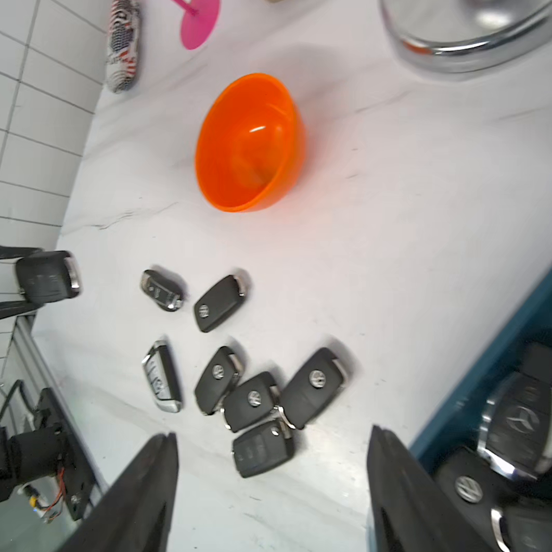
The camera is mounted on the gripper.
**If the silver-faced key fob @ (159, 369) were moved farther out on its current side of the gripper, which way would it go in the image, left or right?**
left

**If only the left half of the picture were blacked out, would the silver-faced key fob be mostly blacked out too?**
yes

